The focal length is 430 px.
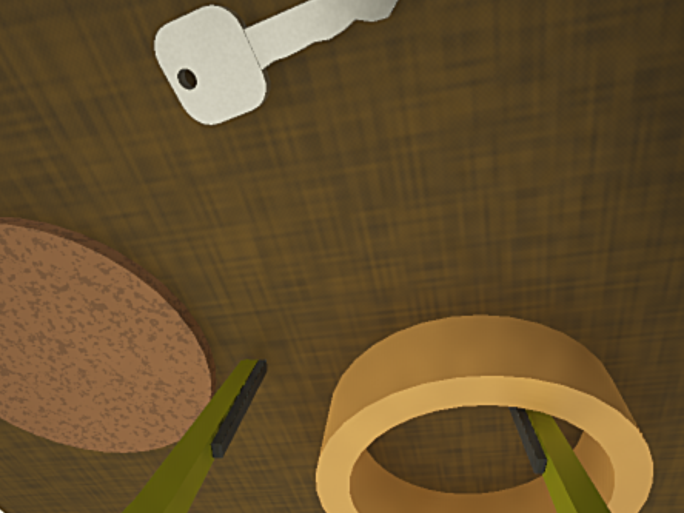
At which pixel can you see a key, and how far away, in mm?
[248,51], 91 mm

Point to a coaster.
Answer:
(56, 333)

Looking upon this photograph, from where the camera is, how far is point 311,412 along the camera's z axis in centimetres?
14.3

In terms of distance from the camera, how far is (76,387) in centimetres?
14.6

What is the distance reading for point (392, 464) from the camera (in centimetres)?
15.1

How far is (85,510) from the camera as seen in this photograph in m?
0.192

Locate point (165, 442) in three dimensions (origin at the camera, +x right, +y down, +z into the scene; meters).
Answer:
(-0.061, 0.067, 0.155)

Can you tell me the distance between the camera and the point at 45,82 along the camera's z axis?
0.104 metres

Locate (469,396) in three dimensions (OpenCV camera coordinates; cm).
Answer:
(3.1, 3.4, 9.8)

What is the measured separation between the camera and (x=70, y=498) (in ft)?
0.618

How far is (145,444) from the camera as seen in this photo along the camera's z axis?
6.17 inches

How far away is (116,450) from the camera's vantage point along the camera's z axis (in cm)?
16.1

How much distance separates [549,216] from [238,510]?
0.169 metres
